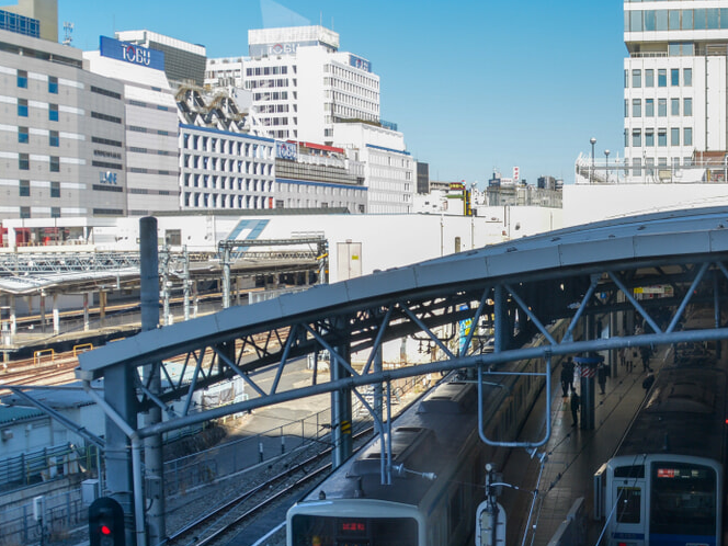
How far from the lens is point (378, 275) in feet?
33.3

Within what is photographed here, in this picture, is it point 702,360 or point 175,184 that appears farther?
point 175,184

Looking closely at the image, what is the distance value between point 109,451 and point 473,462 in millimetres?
6738

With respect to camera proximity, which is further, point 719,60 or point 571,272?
point 719,60

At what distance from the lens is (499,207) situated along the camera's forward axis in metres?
45.9

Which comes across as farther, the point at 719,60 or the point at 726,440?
the point at 719,60

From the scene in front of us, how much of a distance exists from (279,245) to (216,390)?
32.1ft

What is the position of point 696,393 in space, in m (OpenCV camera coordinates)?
(5.36, 1.93, 16.00)

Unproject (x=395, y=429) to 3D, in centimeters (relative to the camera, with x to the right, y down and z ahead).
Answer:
(44, 216, 1406)

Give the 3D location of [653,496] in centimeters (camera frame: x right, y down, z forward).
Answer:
(377, 290, 1293)

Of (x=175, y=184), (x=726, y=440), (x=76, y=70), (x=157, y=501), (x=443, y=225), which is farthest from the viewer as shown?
(x=175, y=184)

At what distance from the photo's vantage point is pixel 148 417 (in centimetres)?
1073

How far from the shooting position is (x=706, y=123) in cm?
4010

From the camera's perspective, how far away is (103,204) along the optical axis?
55963 millimetres

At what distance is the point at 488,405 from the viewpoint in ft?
52.4

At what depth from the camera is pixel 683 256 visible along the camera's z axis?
9816mm

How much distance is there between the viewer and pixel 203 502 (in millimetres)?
19328

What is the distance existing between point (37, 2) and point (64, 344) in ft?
121

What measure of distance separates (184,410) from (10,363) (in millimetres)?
23904

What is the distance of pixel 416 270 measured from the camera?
1010 cm

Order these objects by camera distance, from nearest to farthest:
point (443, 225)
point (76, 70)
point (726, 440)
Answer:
point (726, 440), point (443, 225), point (76, 70)

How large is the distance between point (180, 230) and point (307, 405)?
36.3ft

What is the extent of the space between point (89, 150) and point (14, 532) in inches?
1633
